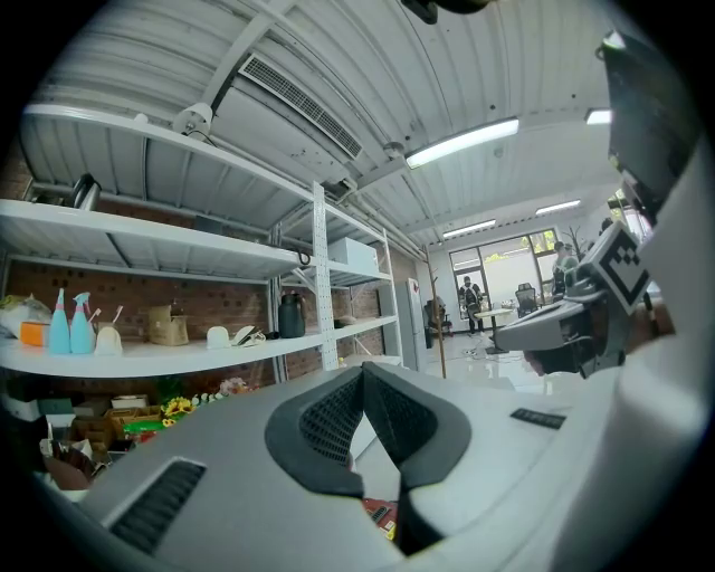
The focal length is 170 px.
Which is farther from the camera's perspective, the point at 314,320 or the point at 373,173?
the point at 373,173

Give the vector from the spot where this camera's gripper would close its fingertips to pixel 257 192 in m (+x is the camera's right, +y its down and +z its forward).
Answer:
(-0.616, -0.609, 0.722)

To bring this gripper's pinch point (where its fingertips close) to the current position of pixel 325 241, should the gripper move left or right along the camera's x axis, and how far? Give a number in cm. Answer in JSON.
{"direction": "left", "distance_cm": 22.2}

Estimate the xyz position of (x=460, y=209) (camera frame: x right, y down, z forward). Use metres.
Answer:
(2.080, -1.598, 3.016)

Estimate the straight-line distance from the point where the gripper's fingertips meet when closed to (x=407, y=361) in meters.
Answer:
2.596

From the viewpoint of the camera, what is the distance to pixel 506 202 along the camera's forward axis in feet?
8.290

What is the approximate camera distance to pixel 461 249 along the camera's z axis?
4792mm

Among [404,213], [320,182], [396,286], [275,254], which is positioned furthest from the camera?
[404,213]

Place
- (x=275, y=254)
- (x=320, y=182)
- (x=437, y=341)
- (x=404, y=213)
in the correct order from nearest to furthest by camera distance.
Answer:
(x=275, y=254)
(x=320, y=182)
(x=404, y=213)
(x=437, y=341)

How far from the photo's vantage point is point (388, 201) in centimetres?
269.2

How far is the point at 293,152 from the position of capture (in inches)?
47.61

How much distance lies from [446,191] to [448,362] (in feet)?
9.750

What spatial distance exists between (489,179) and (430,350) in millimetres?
3587

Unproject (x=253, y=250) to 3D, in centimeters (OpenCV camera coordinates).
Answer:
(-43.9, -14.6, 61.4)

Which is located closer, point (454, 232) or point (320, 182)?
point (320, 182)

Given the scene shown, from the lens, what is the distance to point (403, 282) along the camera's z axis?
2.510 metres

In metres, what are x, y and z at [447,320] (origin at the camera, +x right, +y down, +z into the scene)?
(2.647, 1.027, 4.747)

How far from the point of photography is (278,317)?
30.83 inches

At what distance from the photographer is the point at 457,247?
4.776 meters

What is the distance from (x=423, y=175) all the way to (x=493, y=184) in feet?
4.647

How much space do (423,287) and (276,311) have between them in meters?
4.679

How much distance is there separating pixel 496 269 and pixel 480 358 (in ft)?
10.693

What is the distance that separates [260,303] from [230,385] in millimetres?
672

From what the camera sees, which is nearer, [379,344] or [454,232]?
[379,344]

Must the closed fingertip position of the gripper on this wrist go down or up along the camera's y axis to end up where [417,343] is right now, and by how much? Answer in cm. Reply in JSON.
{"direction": "down", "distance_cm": 80.0}

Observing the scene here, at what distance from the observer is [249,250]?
0.601 metres

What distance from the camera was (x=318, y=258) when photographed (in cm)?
93.0
